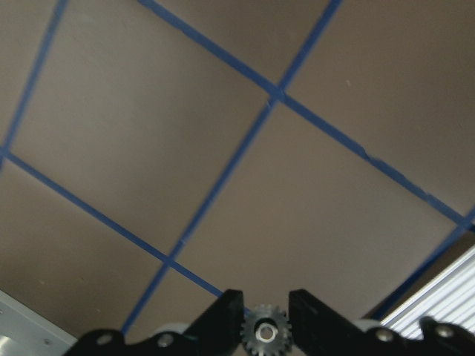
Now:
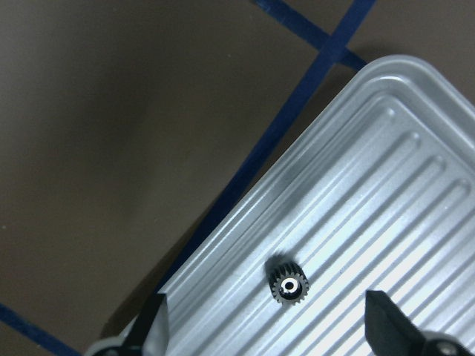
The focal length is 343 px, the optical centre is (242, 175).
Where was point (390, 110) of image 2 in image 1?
out of view
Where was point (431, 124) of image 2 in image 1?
out of view
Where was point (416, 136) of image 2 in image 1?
out of view
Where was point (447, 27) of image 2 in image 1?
out of view
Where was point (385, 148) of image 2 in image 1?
out of view
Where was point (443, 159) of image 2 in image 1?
out of view
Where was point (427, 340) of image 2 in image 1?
on the gripper
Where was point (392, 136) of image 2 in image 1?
out of view
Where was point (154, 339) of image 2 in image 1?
on the gripper
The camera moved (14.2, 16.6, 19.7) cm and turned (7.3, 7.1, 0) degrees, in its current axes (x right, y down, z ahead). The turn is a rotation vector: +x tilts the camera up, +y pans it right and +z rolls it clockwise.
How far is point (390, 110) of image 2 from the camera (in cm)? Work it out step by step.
Same point in image 1: out of view, so can't triangulate
Depth by eye ≈ 18.6 cm
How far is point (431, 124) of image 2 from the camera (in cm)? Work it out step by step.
Same point in image 1: out of view, so can't triangulate
Depth by eye ≈ 18.7 cm
